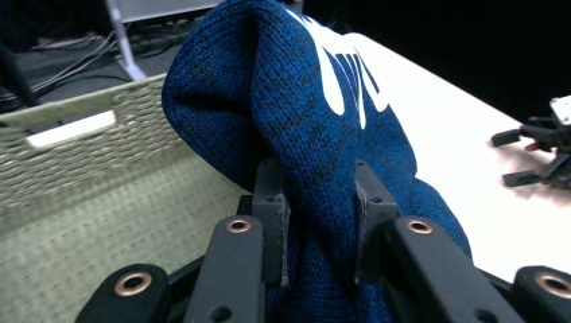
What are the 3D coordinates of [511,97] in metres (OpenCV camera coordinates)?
(0.980, -0.279, 1.260)

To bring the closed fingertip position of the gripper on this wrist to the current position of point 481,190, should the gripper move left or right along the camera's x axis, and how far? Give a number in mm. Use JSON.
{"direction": "right", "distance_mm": 290}

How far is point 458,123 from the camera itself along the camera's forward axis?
549mm

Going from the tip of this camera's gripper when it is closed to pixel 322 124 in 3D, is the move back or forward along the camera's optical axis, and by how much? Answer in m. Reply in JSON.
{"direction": "back", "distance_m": 0.032}

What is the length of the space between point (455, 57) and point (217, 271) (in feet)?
5.44

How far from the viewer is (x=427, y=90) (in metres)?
0.61

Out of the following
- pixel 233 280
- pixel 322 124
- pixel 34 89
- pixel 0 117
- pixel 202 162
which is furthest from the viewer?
pixel 34 89

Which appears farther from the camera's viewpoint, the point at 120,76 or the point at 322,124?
the point at 120,76

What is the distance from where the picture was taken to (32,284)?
282 mm

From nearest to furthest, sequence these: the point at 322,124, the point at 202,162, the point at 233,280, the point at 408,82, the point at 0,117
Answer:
the point at 233,280, the point at 322,124, the point at 0,117, the point at 202,162, the point at 408,82

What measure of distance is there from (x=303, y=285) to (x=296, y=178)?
0.03 metres

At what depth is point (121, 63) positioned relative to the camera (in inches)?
65.54

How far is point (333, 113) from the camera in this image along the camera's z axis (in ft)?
0.28

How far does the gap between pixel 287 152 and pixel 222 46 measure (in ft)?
0.13

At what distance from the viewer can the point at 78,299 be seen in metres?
0.28

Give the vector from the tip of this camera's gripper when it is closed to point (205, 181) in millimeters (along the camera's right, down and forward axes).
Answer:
(-116, 18, 275)

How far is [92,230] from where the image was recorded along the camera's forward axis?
1.065 feet

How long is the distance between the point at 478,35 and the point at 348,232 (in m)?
1.57

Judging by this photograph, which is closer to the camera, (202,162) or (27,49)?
(202,162)

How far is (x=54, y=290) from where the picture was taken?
11.05 inches

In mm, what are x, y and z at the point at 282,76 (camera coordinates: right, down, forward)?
(-1, -23, 79)

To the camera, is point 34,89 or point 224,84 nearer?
point 224,84

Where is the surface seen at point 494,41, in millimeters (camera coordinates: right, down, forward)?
(895, -517, 1240)

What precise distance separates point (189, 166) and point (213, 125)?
1.054ft

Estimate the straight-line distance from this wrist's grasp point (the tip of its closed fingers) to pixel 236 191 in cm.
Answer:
28.0

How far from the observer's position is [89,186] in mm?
359

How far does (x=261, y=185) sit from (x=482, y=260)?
1.298 ft
